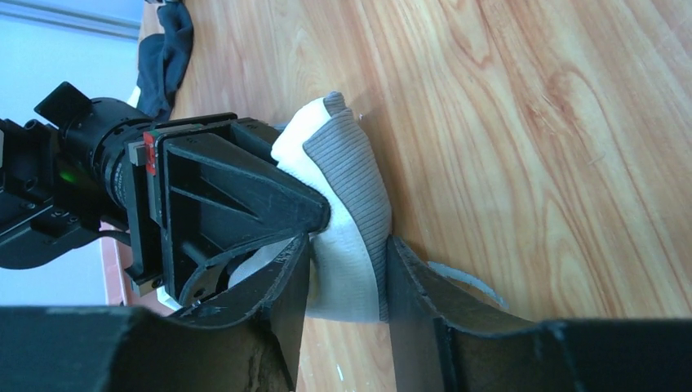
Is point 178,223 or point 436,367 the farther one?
point 178,223

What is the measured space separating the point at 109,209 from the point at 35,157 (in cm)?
5.0

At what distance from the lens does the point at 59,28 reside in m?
0.630

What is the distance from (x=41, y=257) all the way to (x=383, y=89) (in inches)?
9.35

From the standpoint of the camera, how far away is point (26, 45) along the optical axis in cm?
59.1

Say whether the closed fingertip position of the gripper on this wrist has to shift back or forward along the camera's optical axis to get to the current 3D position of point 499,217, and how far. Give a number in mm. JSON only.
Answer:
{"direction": "back", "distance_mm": 34}

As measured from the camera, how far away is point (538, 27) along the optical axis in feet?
0.333

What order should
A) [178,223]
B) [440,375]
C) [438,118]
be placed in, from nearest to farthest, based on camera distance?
[440,375] < [438,118] < [178,223]

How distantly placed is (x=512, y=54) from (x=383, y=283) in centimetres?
9.1

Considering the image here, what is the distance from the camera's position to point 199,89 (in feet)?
1.214

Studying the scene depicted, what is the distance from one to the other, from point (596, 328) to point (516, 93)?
9.1 cm

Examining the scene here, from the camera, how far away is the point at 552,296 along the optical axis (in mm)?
103

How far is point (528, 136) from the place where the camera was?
106 mm

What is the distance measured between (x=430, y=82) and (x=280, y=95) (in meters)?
0.125

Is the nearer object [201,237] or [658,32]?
[658,32]

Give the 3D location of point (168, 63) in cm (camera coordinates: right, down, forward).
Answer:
(-21.7, -16.1, 41.3)

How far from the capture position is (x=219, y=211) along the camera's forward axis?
0.157 metres

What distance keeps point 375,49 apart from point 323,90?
4.3cm

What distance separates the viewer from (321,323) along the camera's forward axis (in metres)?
0.208

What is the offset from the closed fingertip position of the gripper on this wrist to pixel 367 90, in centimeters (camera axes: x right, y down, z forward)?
(0.8, -6.8, 1.3)

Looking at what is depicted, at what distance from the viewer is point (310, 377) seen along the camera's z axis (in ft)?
0.731

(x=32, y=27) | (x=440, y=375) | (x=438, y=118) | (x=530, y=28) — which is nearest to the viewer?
(x=440, y=375)

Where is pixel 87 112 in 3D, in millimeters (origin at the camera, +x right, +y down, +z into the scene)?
(-175, -58, 230)

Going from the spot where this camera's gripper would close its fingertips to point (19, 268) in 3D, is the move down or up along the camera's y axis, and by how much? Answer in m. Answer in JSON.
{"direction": "down", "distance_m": 0.026}

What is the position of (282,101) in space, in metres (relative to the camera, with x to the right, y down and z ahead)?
(-0.045, -0.063, 0.227)

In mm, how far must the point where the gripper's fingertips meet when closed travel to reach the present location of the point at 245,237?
46

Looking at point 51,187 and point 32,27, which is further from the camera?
point 32,27
